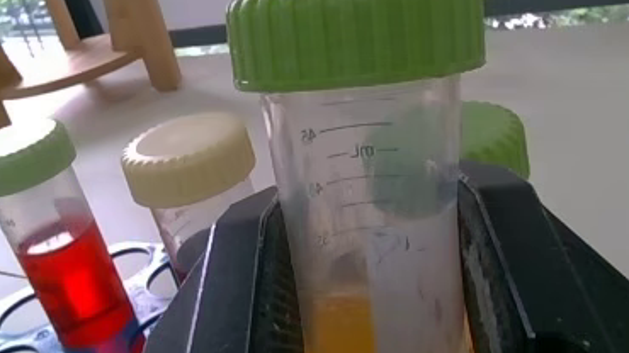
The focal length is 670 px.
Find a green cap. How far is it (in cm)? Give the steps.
Pixel: (361, 33)
Endpoints: (230, 46), (482, 20)
Size in the image = √((482 − 230)² + (46 − 20)²) = 253 px
Actual size ≈ 3.0 cm
Distance from the camera = focal length × actual size ÷ size in the image = 670 × 3.0 ÷ 253 = 7.9 cm
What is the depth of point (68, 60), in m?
0.686
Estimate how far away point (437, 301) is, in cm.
9.0
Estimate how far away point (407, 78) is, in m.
0.076
